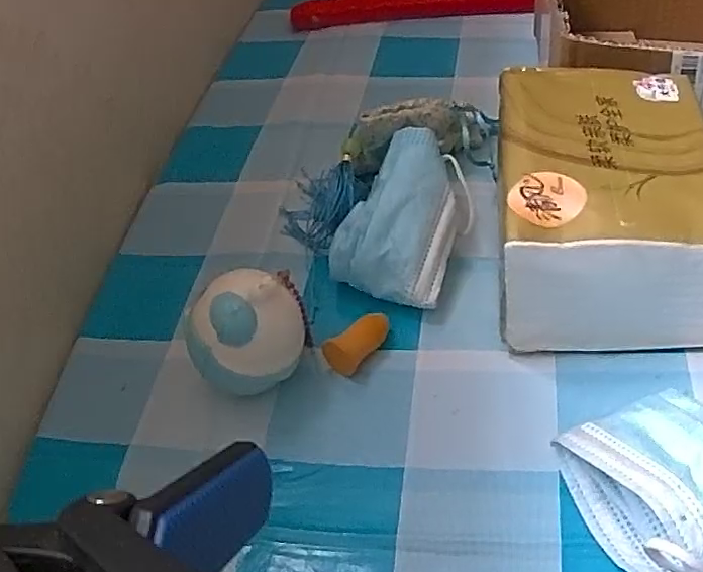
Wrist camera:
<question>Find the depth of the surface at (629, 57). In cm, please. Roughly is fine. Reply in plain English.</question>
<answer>Relative to the camera, the surface at (629, 57) sits at a depth of 35 cm.</answer>
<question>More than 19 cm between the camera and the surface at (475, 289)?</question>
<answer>Yes.</answer>
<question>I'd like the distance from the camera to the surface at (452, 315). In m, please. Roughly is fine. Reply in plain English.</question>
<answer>Seen from the camera, the surface at (452, 315) lies at a depth of 0.32 m.</answer>
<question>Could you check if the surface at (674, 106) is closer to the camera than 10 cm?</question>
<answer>No.</answer>
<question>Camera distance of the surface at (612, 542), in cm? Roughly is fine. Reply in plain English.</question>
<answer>The surface at (612, 542) is at a depth of 22 cm.</answer>
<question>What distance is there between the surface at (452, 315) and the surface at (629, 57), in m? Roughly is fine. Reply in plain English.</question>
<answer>The estimated distance from the surface at (629, 57) to the surface at (452, 315) is 0.16 m.</answer>
